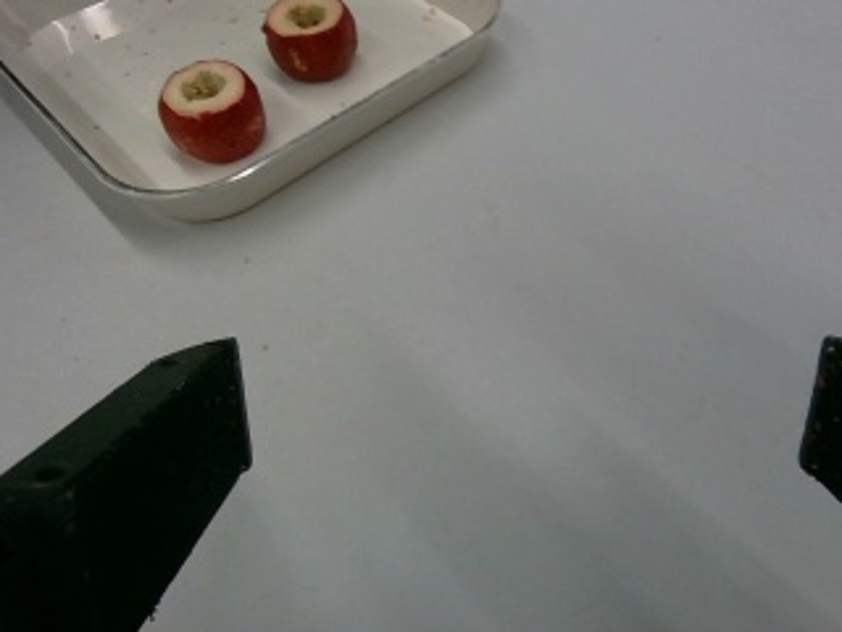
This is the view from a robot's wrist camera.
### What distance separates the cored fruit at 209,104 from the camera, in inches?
Estimated at 6.6 inches.

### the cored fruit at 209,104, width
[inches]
It measures about 1.1 inches.

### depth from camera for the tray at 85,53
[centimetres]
It's about 21.1 centimetres away.

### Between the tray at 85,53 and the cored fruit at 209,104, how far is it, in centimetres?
I'd say 8.7 centimetres.

